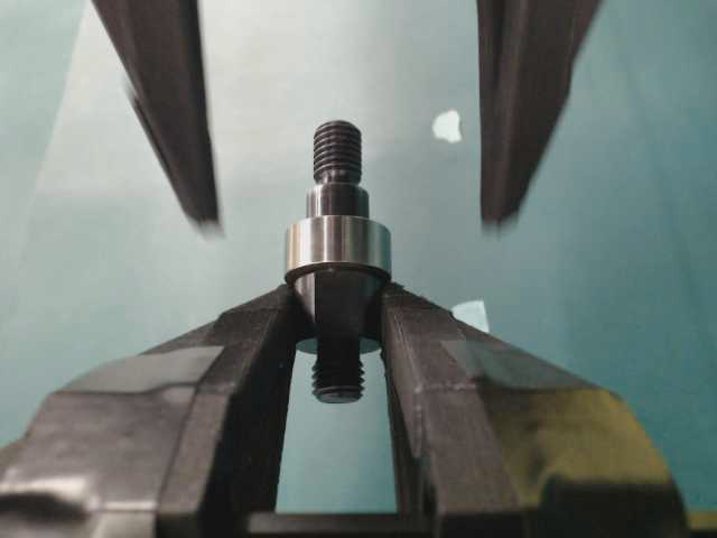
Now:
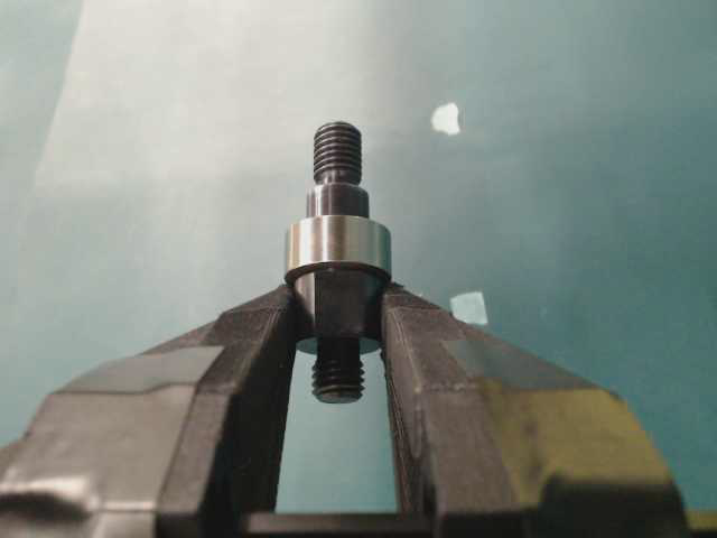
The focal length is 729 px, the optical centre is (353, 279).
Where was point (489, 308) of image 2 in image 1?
[489, 317]
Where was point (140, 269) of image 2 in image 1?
[142, 277]
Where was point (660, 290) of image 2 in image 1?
[660, 299]
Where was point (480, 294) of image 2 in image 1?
[480, 303]
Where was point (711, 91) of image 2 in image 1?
[711, 100]
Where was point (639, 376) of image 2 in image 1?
[638, 384]
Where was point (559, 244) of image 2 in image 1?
[559, 253]
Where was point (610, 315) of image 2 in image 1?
[609, 323]
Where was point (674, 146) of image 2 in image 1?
[674, 155]
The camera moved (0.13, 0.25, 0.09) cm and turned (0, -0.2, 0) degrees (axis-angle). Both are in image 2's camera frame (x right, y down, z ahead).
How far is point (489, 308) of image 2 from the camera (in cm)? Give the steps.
Same point in image 1: (489, 317)
Lens distortion: small
Without the rotation = (489, 317) rotated by (0, 0.2, 0) degrees = (492, 317)
Disparity in y = 317 - 308 = 9 px, too small to triangulate
Depth by eye: about 23.7 cm
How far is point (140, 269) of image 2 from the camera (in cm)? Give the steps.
Same point in image 1: (142, 277)
Lens distortion: small
Without the rotation = (142, 277) rotated by (0, 0.2, 0) degrees = (145, 277)
Disparity in y = 277 - 269 = 8 px, too small to triangulate
Depth by eye: about 25.8 cm
